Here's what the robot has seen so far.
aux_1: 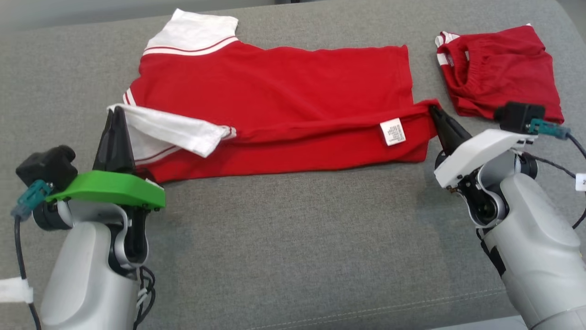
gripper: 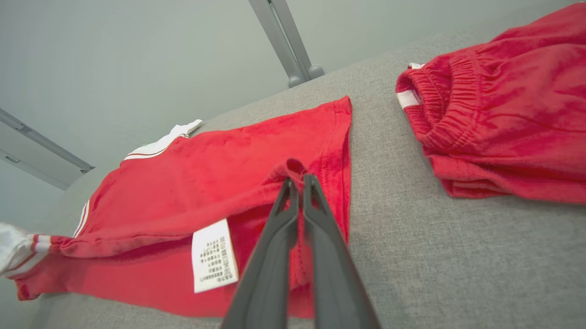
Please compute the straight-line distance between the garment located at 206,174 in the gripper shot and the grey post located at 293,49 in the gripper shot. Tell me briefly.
About 38.8 cm, straight-line.
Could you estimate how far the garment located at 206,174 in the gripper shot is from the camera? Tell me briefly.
Its depth is about 23.4 cm.
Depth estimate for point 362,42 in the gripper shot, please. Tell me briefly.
It's roughly 48.5 cm from the lens.
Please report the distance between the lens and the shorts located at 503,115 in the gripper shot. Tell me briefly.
I'd estimate 11.4 cm.
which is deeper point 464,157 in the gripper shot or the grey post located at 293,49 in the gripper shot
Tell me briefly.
It's the grey post located at 293,49 in the gripper shot.
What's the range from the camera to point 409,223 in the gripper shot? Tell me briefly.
Somewhere near 14.0 cm.
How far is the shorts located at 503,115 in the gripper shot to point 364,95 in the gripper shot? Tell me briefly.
Close to 13.2 cm.
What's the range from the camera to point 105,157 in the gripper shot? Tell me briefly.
I'd say 78.7 cm.
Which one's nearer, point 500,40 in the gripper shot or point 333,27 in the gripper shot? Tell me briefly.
Point 500,40 in the gripper shot, I think.
